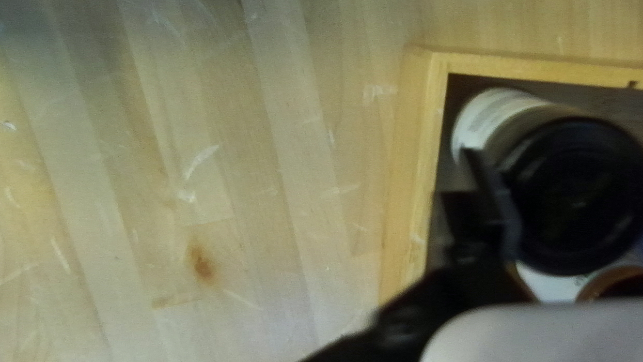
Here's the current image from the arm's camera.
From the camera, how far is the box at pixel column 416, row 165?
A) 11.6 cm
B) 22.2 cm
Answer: B
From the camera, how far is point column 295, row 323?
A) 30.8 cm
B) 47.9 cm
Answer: A
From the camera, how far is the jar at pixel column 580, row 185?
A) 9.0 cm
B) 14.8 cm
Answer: B
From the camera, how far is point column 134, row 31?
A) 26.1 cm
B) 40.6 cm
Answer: A
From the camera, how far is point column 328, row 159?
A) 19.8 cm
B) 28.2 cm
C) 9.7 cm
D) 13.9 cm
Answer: B
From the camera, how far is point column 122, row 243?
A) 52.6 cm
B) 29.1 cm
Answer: B
